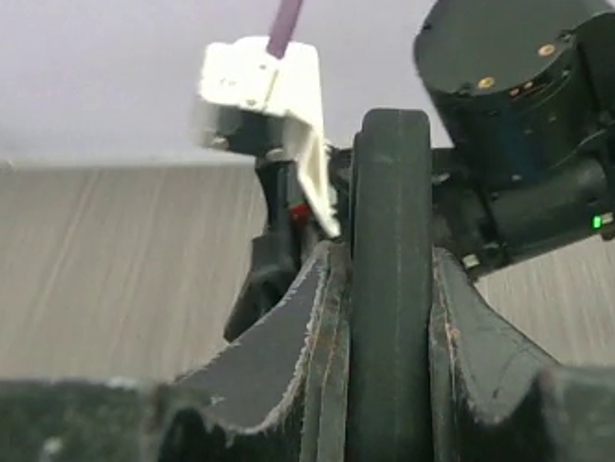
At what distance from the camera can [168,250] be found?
71.1 centimetres

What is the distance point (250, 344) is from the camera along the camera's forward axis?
0.311 ft

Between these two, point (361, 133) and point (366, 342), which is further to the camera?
point (361, 133)

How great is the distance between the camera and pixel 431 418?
9.6cm

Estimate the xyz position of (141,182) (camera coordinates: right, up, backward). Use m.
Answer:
(-0.170, 0.052, -0.777)

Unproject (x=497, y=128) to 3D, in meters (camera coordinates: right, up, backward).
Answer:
(0.064, 0.034, -0.237)

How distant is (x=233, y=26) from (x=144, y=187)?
0.621 feet

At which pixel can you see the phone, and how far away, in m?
[392,316], 0.104 m

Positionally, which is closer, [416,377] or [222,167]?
[416,377]

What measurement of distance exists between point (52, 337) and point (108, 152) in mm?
263

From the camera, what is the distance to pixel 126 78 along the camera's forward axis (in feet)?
2.537

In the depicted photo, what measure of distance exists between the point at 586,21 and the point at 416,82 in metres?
0.522

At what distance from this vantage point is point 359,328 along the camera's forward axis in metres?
0.104

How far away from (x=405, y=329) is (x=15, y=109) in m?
0.805

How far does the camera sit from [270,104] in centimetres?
25.2

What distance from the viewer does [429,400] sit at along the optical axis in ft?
0.321

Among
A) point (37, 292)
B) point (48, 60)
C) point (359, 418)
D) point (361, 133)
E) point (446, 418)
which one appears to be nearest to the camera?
point (446, 418)

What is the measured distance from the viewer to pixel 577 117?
0.245 metres
